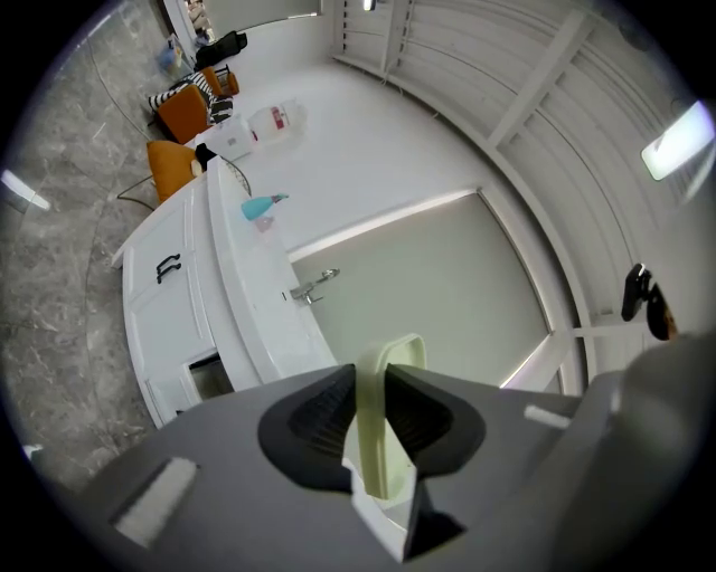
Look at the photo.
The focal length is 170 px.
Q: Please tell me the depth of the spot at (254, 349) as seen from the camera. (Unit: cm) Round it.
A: 31cm.
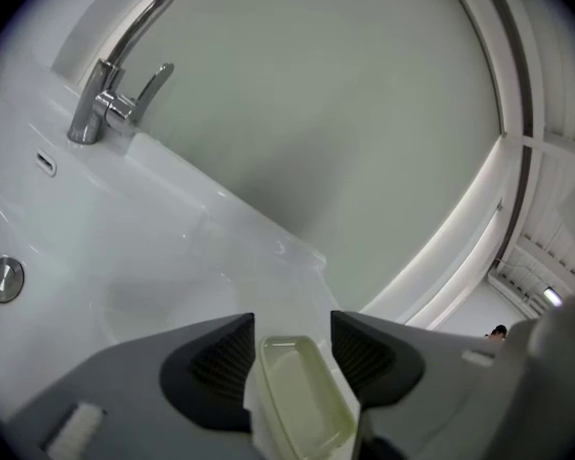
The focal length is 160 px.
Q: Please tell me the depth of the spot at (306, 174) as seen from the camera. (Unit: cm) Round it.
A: 40cm.
